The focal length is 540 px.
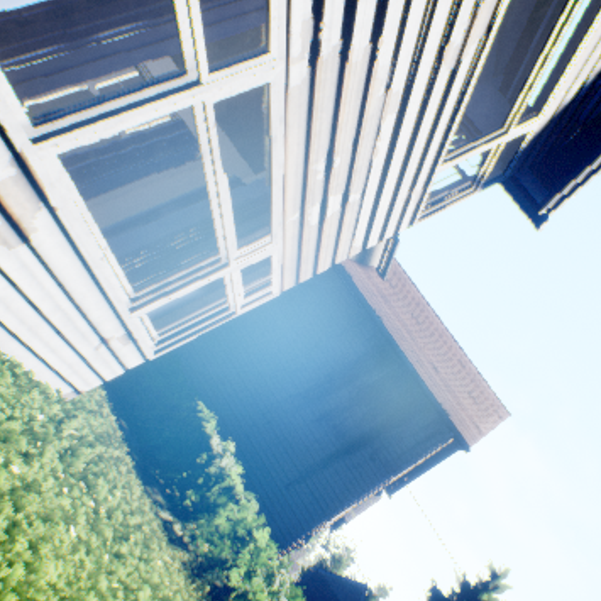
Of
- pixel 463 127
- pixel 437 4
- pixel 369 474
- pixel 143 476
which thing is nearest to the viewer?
pixel 437 4

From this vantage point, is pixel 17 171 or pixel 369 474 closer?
pixel 17 171

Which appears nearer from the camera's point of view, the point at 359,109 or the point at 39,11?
the point at 39,11

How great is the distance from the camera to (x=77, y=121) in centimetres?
323

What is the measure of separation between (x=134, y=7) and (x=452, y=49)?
2.40 meters

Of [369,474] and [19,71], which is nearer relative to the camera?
[19,71]

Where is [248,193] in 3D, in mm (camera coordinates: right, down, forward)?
(-472, -994, 5480)

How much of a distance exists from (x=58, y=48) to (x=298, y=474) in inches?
484

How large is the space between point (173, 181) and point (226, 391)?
27.9 feet

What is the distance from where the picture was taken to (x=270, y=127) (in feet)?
13.3

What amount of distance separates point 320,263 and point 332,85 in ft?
8.33

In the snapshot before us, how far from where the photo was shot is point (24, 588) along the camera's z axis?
2.91m

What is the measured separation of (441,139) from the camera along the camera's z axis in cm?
546

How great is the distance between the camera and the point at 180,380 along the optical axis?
10913mm

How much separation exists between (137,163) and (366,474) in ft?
32.7

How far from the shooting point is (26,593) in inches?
115

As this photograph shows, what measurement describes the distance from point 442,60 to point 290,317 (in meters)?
11.9

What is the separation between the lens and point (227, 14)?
11.9 ft

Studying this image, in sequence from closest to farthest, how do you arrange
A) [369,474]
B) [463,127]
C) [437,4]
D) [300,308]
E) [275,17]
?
[275,17] < [437,4] < [463,127] < [369,474] < [300,308]

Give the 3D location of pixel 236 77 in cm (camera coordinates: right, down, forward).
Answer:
(-36, -131, 348)

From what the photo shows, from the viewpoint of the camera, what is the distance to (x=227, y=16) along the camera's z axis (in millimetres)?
3628

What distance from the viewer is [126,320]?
506cm

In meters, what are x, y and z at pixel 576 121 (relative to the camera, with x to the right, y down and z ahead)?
(3.60, -2.30, 6.99)
